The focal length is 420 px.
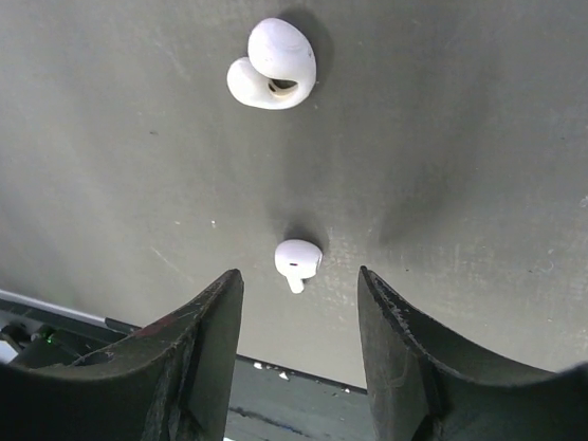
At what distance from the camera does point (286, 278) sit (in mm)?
186

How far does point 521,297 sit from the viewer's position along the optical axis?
0.138 metres

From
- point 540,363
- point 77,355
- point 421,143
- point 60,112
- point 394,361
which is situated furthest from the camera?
point 77,355

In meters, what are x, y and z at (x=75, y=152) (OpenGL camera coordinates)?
(-0.100, 0.031, -0.193)

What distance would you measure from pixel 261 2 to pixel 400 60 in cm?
4.2

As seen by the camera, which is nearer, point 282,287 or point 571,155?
point 571,155

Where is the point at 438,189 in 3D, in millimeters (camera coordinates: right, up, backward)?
(45, 10, -127)

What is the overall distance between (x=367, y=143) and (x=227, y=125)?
0.165ft

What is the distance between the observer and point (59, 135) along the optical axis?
0.190 metres

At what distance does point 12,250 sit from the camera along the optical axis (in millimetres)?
292

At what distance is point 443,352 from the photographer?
77 mm

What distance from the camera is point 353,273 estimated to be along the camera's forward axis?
0.165 meters

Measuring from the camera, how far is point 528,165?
11.1 centimetres

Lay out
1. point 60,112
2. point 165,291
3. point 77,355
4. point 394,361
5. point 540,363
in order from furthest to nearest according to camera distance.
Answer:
point 77,355, point 165,291, point 60,112, point 540,363, point 394,361

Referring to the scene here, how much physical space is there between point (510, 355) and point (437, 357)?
107 mm

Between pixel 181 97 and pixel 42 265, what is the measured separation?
0.674 feet

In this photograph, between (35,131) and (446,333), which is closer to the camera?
(446,333)

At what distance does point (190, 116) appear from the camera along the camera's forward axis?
0.495 feet

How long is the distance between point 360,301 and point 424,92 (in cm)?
7.1

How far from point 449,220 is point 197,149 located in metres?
0.095

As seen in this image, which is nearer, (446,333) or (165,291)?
(446,333)

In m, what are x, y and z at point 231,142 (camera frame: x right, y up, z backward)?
(-0.023, 0.028, -0.150)

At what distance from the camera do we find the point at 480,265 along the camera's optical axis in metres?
0.138
